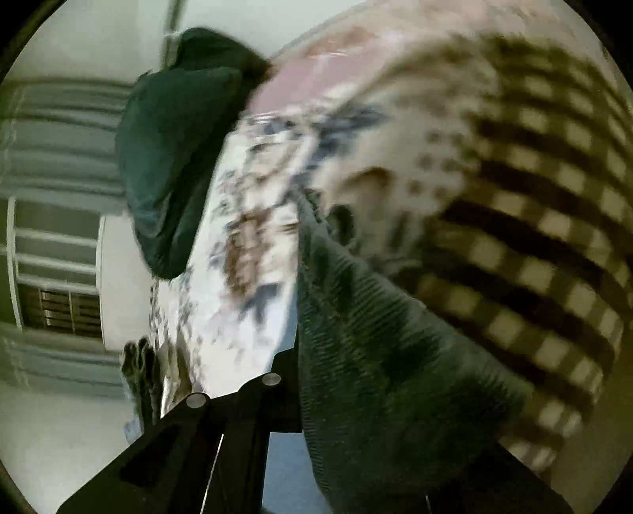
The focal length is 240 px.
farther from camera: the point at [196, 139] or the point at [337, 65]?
the point at [196, 139]
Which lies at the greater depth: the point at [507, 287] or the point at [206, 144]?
the point at [206, 144]
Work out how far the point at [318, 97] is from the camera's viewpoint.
8.6 in
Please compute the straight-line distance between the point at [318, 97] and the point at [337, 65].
1.9 in
